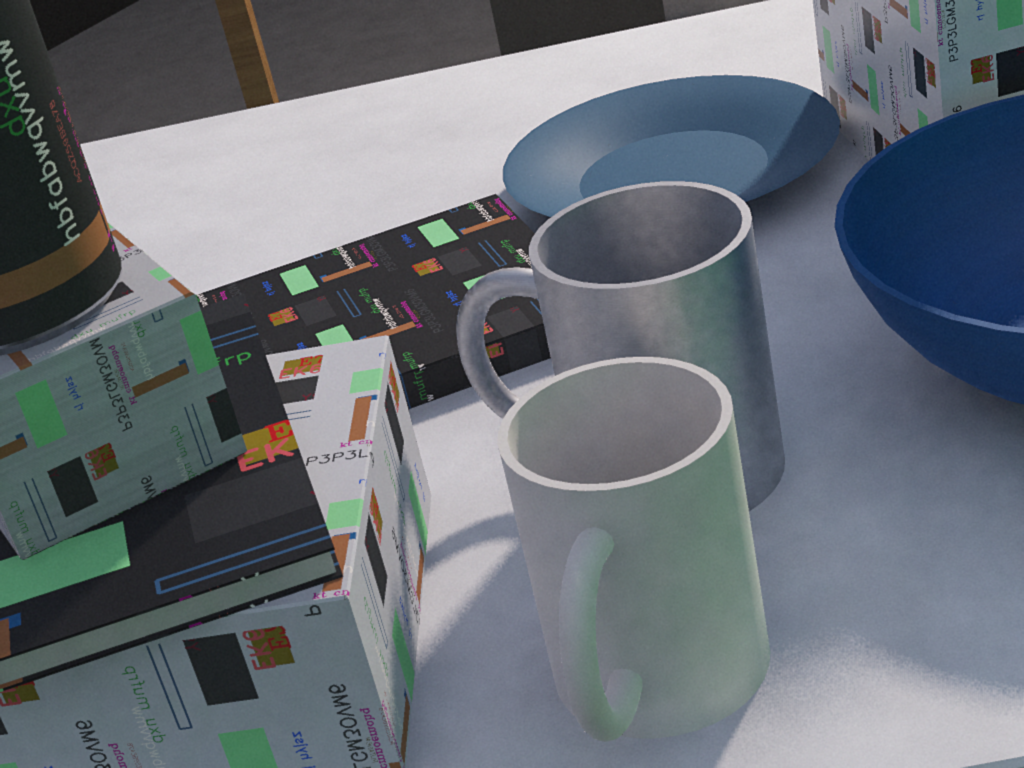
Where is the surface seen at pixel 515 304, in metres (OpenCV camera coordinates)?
(0.001, -0.034, 0.730)

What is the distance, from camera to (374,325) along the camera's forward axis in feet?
2.424

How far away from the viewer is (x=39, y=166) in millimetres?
482

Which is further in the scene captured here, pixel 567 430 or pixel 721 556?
pixel 567 430

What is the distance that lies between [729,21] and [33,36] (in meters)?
0.600

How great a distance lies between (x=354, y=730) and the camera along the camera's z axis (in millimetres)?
512

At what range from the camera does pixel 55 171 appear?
0.487 metres

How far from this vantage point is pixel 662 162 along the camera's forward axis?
33.52 inches

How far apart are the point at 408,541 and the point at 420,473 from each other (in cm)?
4.9

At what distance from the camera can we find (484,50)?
3.553m

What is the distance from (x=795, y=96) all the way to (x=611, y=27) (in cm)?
194.9

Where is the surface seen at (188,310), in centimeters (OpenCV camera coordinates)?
(-9.6, -2.2, 51.3)

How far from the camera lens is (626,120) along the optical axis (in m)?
0.887

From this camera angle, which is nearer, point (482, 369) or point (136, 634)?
point (136, 634)

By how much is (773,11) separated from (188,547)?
24.44 inches

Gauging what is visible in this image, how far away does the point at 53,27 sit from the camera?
4.138 meters
